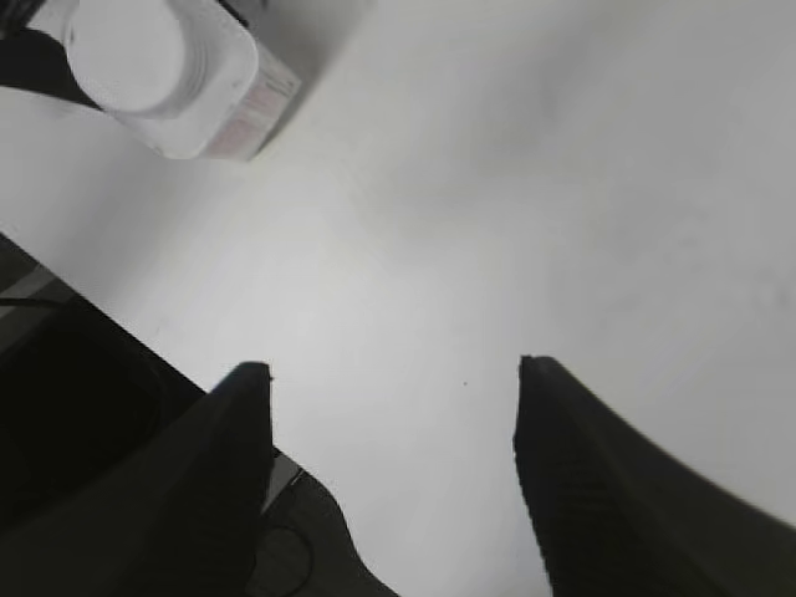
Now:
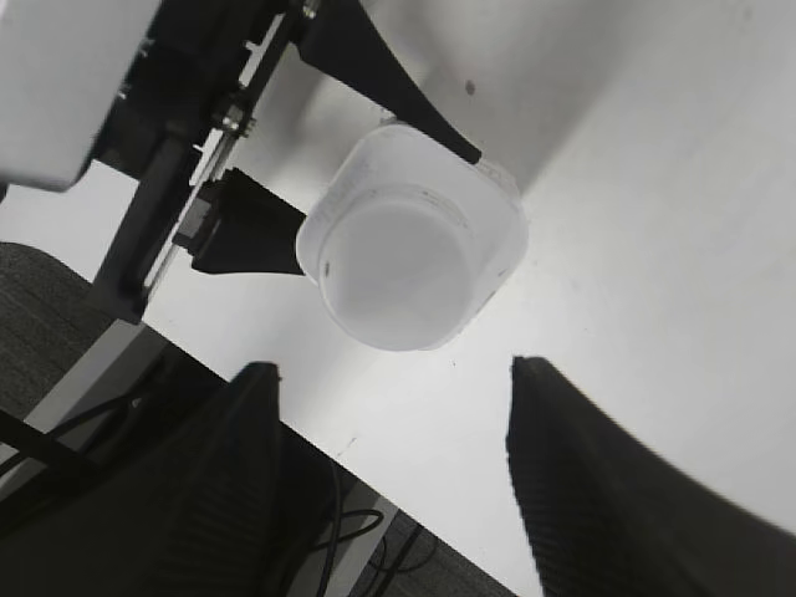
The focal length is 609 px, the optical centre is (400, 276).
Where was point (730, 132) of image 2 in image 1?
[469, 57]
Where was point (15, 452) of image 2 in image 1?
out of view
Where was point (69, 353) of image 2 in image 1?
out of view
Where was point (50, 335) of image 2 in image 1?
out of view
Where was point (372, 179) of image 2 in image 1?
out of view
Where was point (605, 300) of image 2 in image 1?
[381, 194]
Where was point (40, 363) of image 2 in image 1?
out of view
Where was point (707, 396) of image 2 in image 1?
[462, 278]
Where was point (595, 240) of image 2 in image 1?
[372, 142]
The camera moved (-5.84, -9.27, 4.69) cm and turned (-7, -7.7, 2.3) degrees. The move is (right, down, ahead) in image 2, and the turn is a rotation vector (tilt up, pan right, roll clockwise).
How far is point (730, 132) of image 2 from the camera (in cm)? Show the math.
Same point in image 1: (469, 57)
Lens distortion: small
Corrected for the turn = (469, 57) rotated by (7, 7.7, -2.3) degrees = (549, -43)
Parallax in x = 549 - 730 = -181 px
Pixels from centre = 549 - 400 = 149 px
Depth = (focal length * move right - pixels from centre * move ahead) / parallax = (609 * (-5.84) - 149 * 4.69) / (-181) = (-3556.56 - 698.81) / (-181) = -4255.37 / (-181) = 23.5 cm
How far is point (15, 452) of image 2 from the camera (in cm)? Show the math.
Same point in image 1: out of view, so can't triangulate
Depth ≈ 46.4 cm
